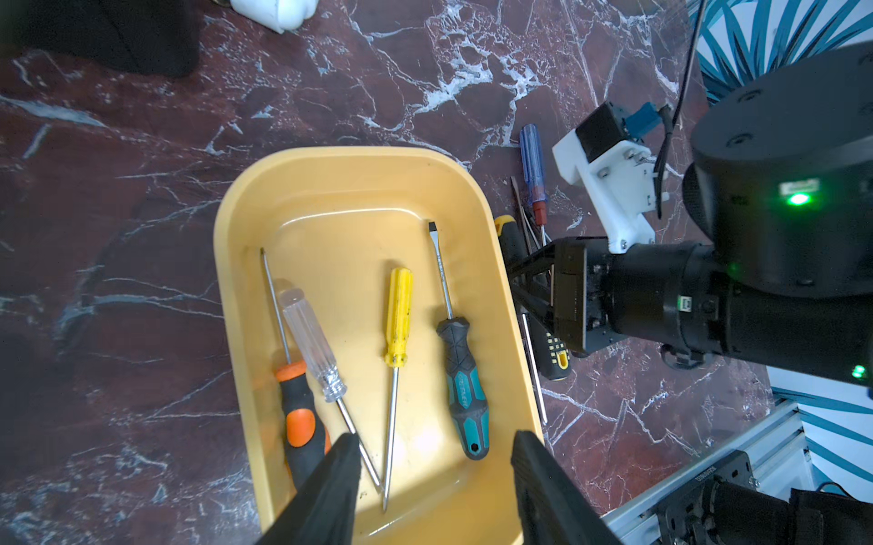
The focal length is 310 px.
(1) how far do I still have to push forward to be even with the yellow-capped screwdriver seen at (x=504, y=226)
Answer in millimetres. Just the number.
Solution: 216
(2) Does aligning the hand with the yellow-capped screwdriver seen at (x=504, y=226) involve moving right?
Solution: yes
